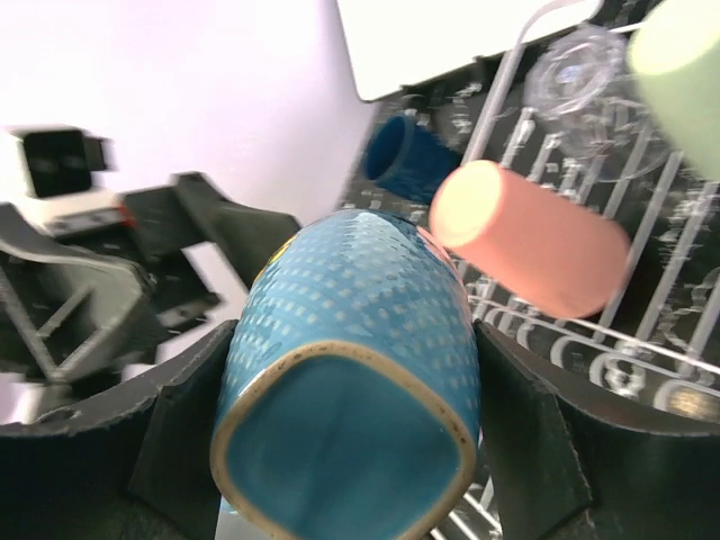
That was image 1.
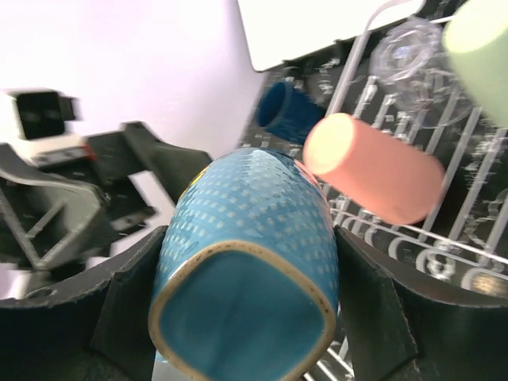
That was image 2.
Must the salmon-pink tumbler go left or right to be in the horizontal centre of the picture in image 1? left
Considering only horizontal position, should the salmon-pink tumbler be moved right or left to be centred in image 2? left
